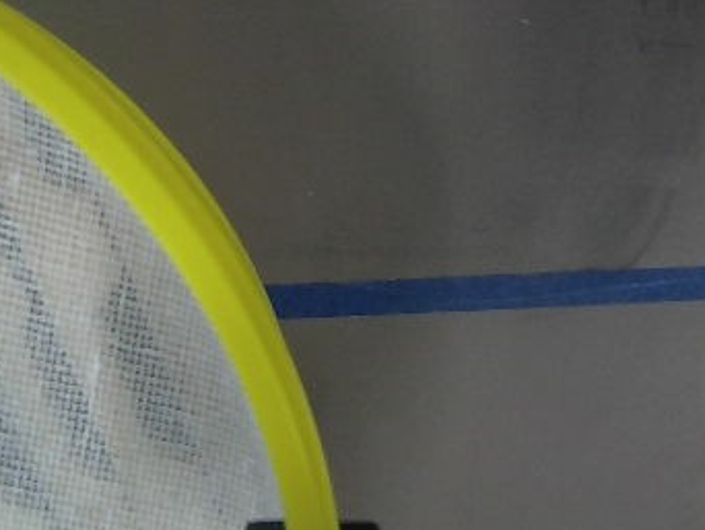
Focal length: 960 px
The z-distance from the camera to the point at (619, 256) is 28.2 centimetres.
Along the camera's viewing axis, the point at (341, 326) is 26.8 centimetres out.
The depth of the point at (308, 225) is 26.0 centimetres.
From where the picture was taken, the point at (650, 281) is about 28.6 centimetres away.
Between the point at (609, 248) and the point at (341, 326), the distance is 7.9 centimetres.
